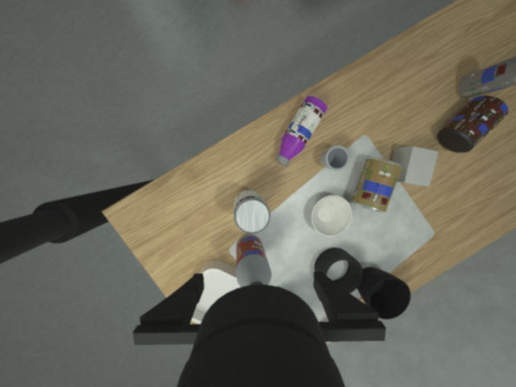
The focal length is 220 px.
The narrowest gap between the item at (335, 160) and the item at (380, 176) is 4.7 cm.
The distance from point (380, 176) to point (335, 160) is 10.2 cm.
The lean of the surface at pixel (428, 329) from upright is 0 deg.
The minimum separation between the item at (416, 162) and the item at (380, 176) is 0.9 cm.
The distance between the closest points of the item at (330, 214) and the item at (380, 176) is 0.9 cm.
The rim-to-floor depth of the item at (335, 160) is 4.4 cm.
